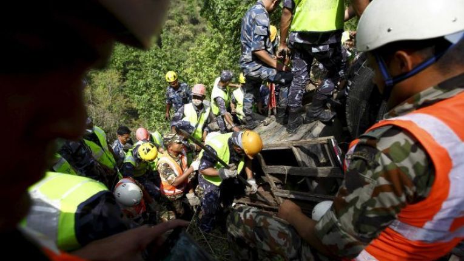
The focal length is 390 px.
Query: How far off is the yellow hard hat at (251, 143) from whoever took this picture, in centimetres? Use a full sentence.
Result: The yellow hard hat at (251, 143) appears at a camera distance of 367.0 centimetres.
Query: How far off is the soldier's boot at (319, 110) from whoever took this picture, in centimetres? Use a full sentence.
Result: The soldier's boot at (319, 110) appears at a camera distance of 353.5 centimetres.
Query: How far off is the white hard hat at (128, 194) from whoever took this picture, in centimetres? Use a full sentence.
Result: The white hard hat at (128, 194) appears at a camera distance of 361.2 centimetres.
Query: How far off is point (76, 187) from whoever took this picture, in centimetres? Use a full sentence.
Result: Point (76, 187) appears at a camera distance of 181.1 centimetres.
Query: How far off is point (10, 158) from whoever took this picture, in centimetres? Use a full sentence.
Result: Point (10, 158) appears at a camera distance of 116.8 centimetres.
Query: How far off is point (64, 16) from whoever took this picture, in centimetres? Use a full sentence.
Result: Point (64, 16) appears at a camera distance of 113.8 centimetres.
